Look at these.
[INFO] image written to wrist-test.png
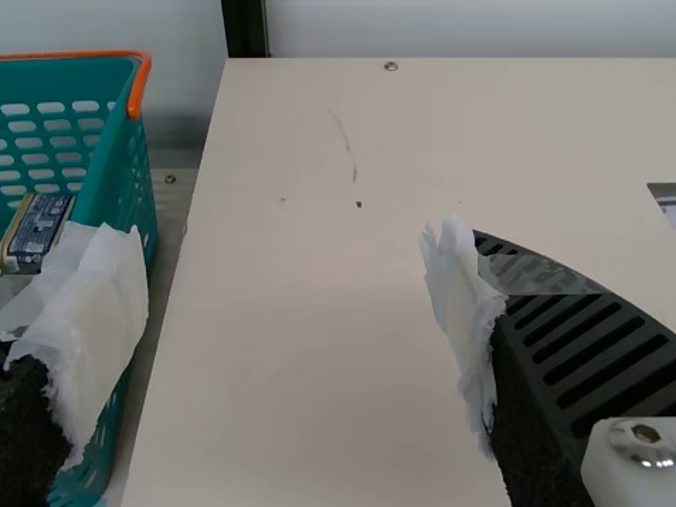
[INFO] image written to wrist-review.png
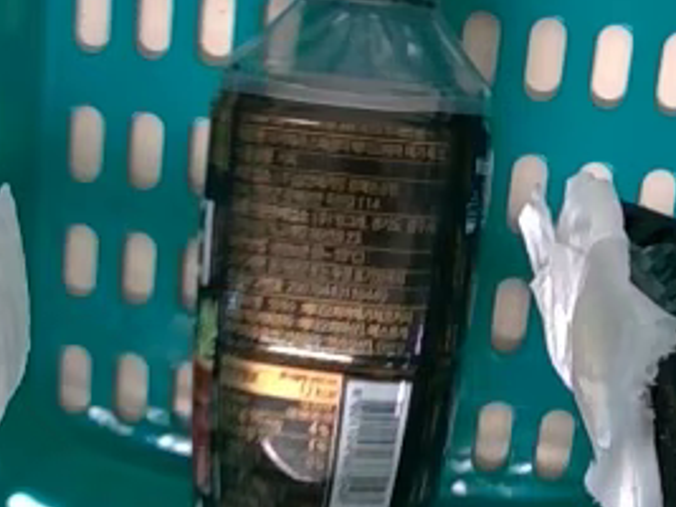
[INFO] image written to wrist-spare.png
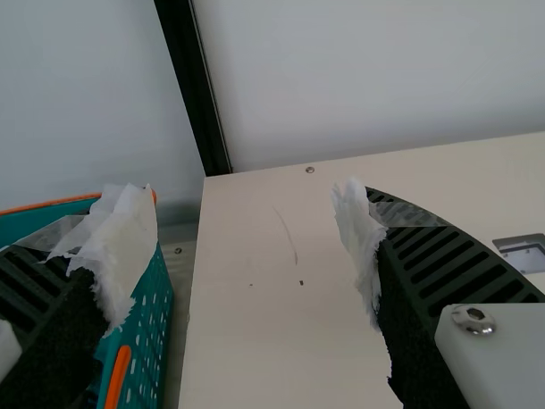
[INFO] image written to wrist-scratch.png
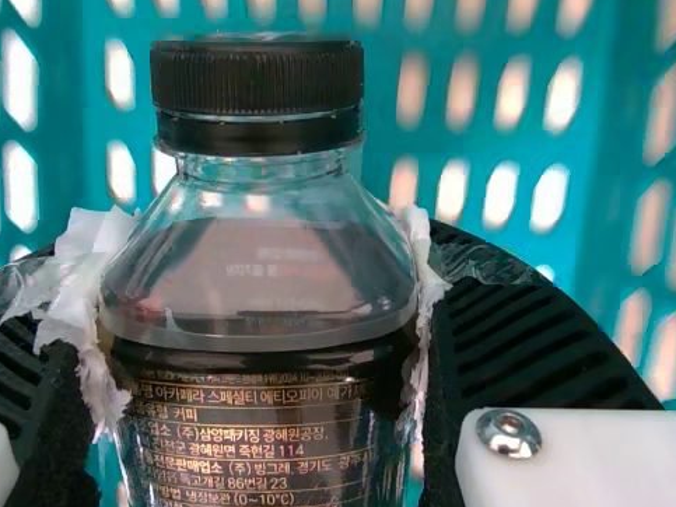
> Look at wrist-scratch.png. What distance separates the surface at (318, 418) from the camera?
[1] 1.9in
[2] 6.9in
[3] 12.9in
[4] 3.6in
[4] 3.6in
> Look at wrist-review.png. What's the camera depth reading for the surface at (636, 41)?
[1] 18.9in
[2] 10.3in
[2] 10.3in
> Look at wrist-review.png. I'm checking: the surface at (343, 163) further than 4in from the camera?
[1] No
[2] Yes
[2] Yes
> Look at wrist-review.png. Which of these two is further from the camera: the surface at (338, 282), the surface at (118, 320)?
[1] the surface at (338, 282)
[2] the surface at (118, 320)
[2] the surface at (118, 320)
